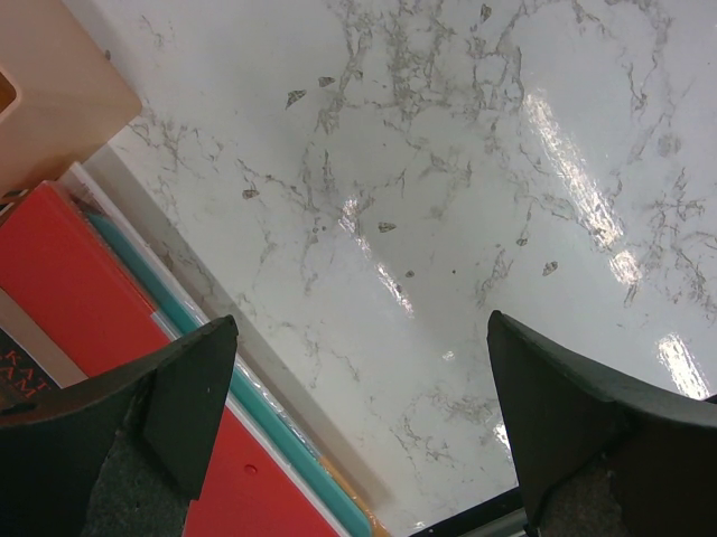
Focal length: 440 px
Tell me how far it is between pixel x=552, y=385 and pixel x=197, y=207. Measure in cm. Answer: ~23.7 cm.
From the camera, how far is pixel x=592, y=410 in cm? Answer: ~8.1 cm.
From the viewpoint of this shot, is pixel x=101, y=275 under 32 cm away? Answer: Yes.
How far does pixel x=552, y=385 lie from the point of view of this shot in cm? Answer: ~9.7 cm.
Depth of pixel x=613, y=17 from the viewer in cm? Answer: ~22.8 cm.
